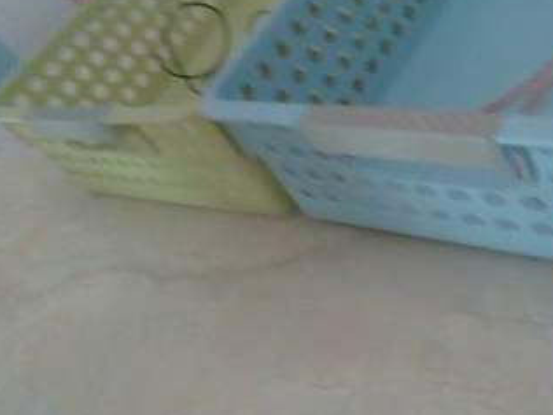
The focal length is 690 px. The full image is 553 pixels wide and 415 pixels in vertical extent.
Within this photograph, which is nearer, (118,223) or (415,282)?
(415,282)

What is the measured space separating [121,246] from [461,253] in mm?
219

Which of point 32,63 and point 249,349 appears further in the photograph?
point 32,63

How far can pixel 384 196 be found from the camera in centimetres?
28.2

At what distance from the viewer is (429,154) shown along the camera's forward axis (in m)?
0.218

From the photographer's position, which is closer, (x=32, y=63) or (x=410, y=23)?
(x=410, y=23)

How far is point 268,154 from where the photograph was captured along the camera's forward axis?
30.6cm

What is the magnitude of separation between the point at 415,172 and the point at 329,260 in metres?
0.084

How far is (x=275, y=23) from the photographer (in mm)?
322

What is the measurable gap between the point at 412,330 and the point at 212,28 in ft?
1.160

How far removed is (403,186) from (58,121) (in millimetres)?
193

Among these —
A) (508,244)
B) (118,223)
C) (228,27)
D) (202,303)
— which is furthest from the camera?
(228,27)

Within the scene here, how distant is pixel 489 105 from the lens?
0.329 meters

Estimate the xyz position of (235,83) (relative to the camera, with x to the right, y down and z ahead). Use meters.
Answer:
(-0.016, -0.053, 0.307)

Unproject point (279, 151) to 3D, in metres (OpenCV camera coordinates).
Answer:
(0.002, -0.023, 0.297)

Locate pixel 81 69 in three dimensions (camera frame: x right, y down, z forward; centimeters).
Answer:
(-12.6, -9.0, 48.4)

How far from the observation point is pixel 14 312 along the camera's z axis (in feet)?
1.426

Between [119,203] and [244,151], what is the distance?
167mm

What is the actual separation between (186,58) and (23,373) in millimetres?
261

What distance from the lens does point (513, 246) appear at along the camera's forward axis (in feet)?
0.851

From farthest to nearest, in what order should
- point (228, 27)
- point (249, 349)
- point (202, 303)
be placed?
1. point (228, 27)
2. point (202, 303)
3. point (249, 349)

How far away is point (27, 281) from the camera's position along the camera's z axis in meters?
0.452

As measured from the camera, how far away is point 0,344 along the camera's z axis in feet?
1.375
